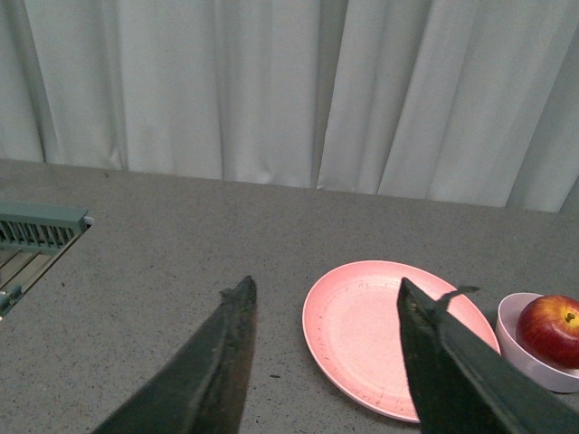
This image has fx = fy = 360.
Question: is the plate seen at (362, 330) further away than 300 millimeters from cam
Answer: Yes.

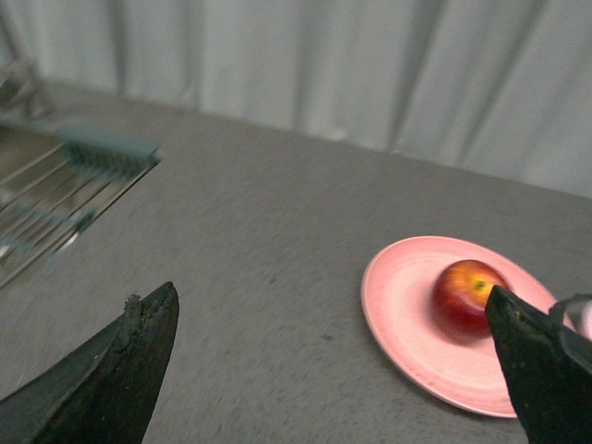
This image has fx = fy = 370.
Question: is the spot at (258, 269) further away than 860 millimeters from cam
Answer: No.

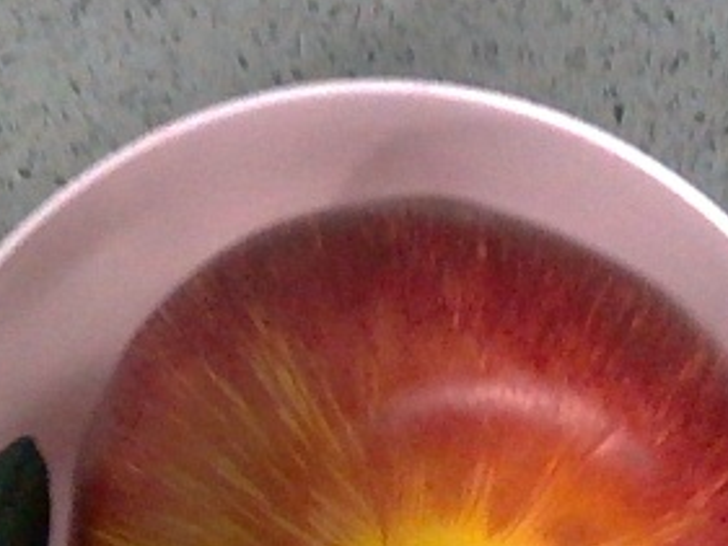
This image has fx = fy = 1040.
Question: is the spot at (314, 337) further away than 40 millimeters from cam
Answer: Yes.

